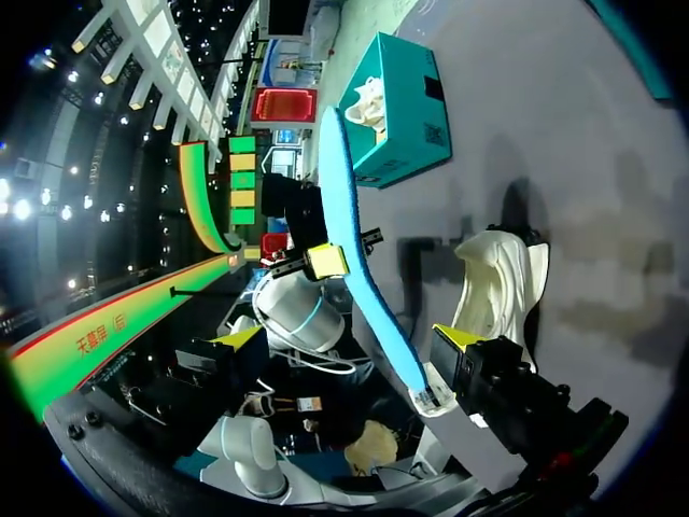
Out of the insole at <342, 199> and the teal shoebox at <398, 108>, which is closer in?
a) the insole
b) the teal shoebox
a
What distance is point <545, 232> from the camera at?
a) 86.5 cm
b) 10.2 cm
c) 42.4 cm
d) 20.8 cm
d
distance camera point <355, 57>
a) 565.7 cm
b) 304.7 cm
b
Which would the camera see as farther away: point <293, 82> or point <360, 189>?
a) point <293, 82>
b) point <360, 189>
a
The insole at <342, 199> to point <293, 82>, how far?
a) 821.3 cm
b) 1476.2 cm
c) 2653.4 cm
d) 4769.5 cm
a
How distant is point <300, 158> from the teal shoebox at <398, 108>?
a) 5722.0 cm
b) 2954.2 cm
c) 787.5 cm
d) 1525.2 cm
c
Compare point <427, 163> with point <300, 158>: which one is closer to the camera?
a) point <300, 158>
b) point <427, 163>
b
